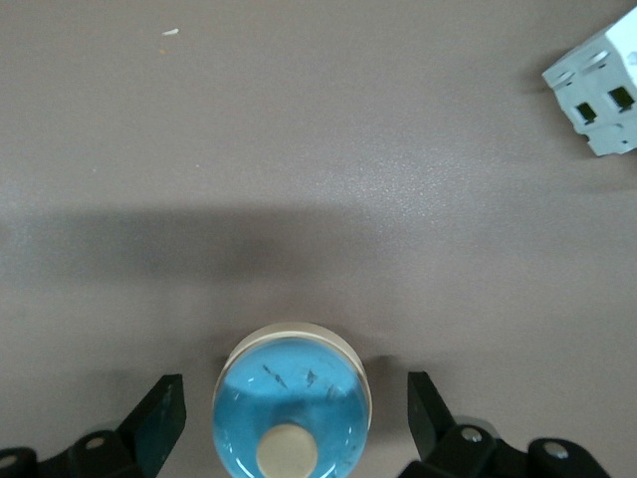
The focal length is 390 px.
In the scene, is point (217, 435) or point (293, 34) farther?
point (293, 34)

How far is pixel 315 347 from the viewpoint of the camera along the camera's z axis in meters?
0.14

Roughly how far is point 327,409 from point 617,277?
13.6 cm

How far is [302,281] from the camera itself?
6.30 inches

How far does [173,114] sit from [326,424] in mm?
131

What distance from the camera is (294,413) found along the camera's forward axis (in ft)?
0.42

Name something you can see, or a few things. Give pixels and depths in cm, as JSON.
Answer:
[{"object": "bell", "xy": [293, 414], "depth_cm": 12.7}]

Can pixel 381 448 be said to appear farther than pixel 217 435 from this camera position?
Yes

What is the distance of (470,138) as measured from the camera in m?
0.16

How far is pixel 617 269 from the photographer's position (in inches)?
6.42

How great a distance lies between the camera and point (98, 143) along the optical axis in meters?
0.15

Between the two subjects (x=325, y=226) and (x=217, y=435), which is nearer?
(x=217, y=435)

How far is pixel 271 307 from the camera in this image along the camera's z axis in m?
0.16

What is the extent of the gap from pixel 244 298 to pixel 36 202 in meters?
0.09

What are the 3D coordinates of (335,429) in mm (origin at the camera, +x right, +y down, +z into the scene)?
(5, 64, 130)

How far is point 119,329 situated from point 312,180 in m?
0.10

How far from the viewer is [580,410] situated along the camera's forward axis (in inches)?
6.55

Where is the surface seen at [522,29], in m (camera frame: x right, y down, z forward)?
(0.082, -0.086, 0.156)
